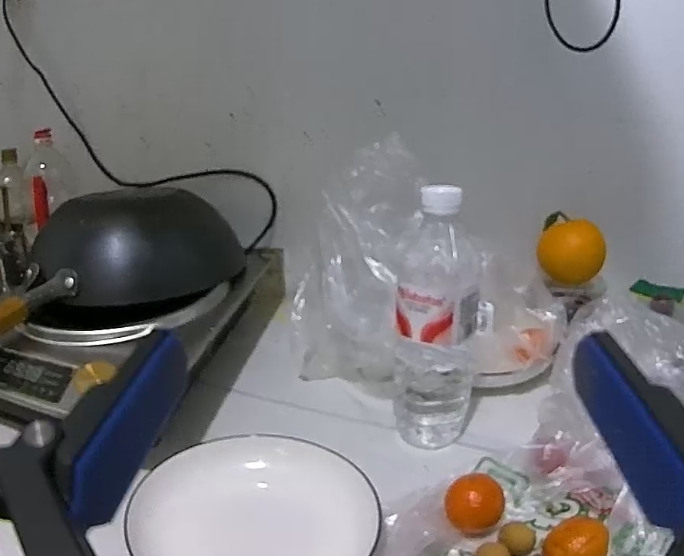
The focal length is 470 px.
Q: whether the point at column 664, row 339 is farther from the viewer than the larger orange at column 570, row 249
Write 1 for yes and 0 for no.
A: 0
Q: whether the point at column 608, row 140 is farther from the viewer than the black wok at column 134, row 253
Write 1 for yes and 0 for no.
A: 1
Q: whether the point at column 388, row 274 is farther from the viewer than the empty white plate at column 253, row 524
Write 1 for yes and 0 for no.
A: 1
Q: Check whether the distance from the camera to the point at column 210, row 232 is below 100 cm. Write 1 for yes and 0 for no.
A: 1
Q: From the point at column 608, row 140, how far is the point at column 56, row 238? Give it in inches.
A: ~29.9 in
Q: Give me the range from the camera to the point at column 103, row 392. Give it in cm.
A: ~8.9 cm
